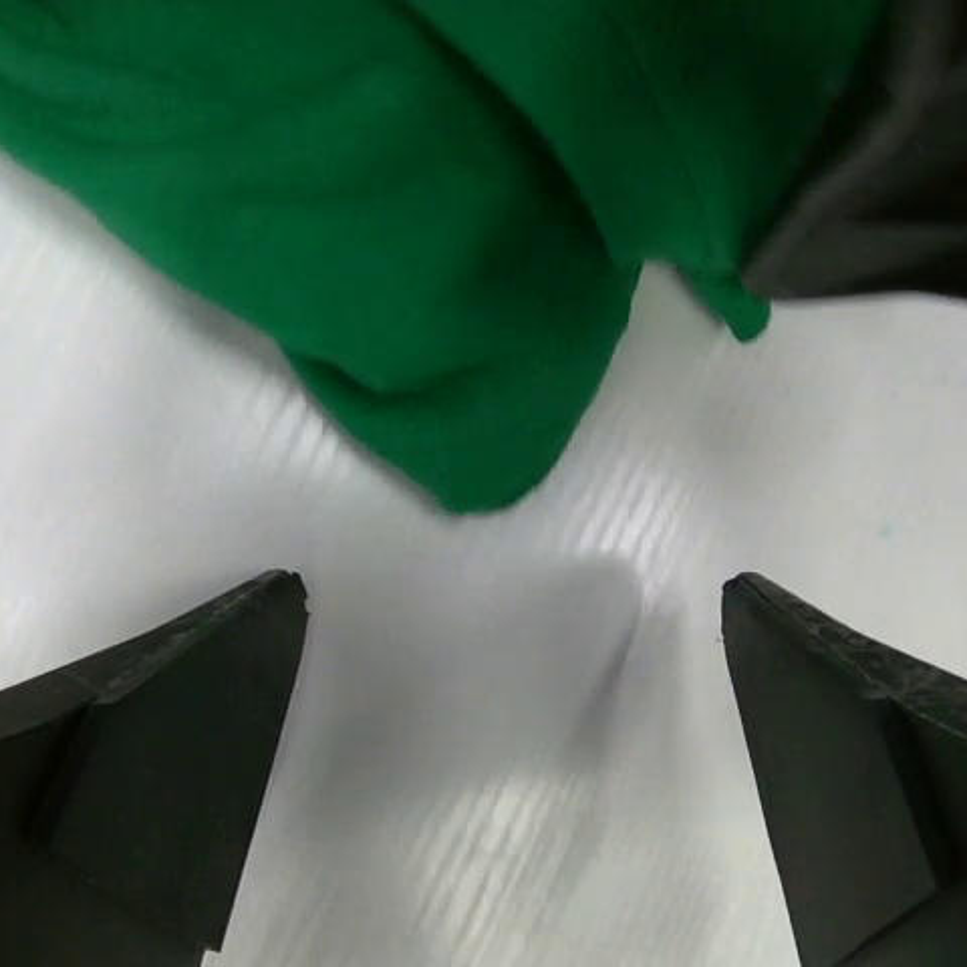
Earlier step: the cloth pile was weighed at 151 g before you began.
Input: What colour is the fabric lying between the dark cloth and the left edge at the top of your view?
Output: The fabric is green.
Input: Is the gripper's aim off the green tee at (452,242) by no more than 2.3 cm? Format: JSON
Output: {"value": false}
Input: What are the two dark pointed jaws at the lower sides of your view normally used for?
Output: Gripping and picking things up
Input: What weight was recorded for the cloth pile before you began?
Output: 151 g
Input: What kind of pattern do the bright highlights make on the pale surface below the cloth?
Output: Fine parallel streaks
